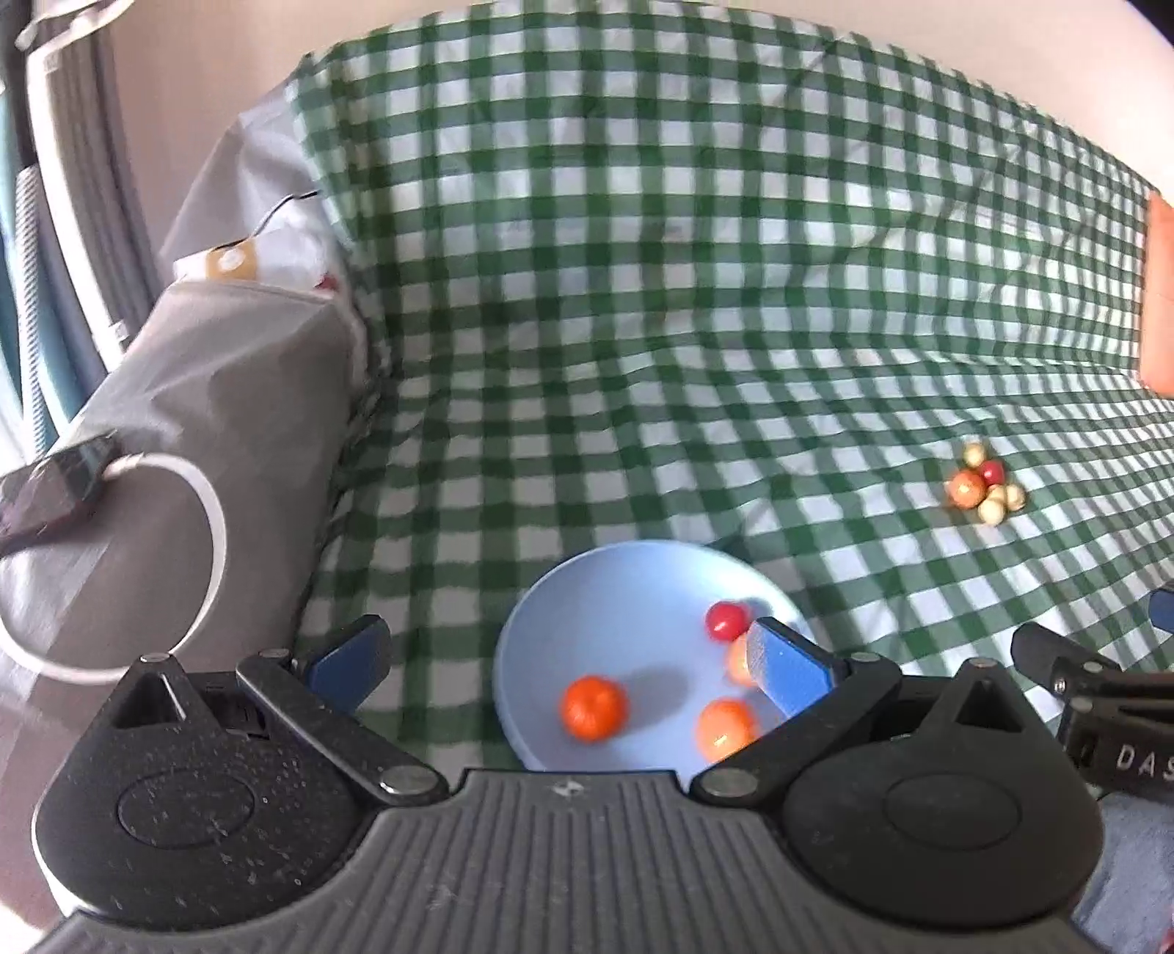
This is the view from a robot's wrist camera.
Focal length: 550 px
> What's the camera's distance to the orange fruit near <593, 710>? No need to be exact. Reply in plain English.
Maybe 11 inches.
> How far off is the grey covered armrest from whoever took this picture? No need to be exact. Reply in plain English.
About 12 inches.
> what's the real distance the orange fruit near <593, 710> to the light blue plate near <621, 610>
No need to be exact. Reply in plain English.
They're about 3 inches apart.
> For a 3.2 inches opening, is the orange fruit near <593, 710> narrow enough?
yes
